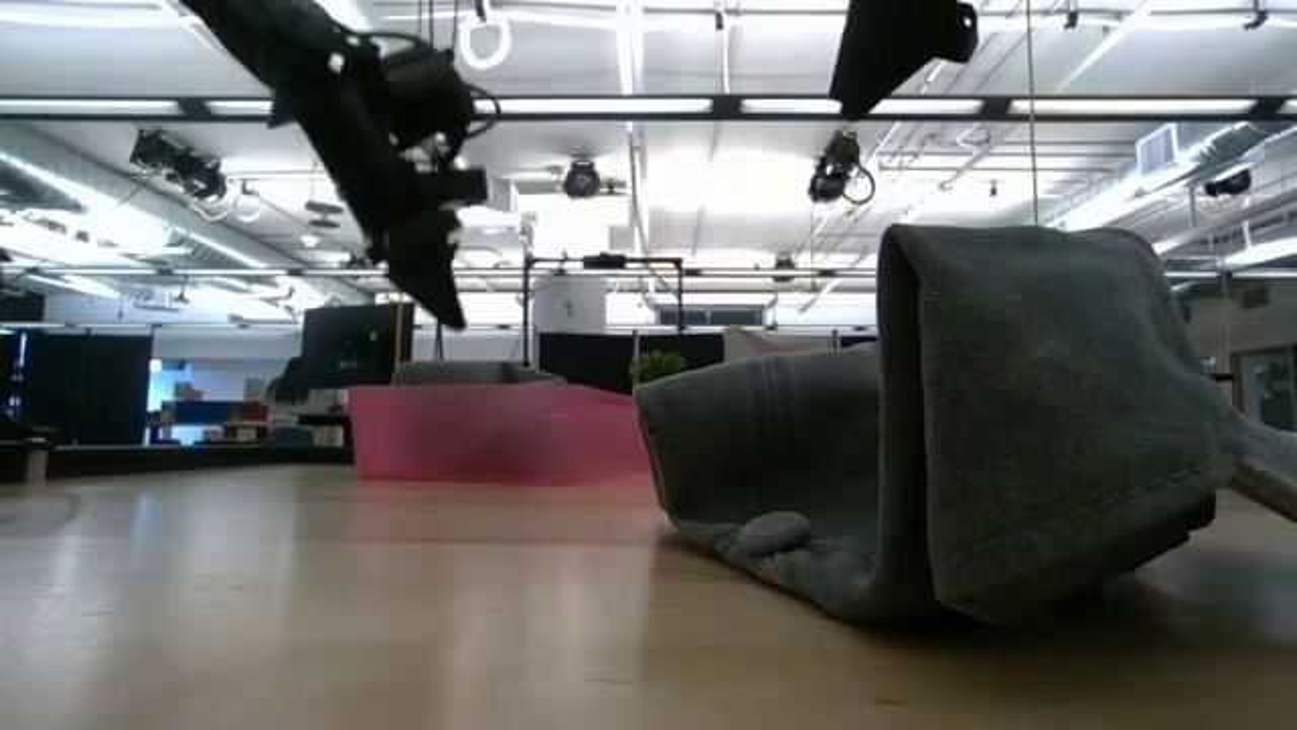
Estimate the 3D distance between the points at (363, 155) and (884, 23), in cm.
38.5
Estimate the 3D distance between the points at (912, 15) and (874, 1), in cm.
2.3
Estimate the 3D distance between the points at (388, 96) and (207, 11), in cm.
12.9
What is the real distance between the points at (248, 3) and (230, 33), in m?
0.033
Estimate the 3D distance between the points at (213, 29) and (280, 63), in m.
0.059
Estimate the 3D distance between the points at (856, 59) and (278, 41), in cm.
40.7
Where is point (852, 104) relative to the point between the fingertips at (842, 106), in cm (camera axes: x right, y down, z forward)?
0.8, -0.4, 0.8
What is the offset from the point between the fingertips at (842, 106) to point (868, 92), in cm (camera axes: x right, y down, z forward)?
1.6, -1.0, 0.5
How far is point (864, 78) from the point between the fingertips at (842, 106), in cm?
2.2
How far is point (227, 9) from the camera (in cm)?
46.5
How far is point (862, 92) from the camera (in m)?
0.377
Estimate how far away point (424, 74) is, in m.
0.544
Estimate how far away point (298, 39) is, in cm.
48.2
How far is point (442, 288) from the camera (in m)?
0.552
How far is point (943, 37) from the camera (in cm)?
37.0
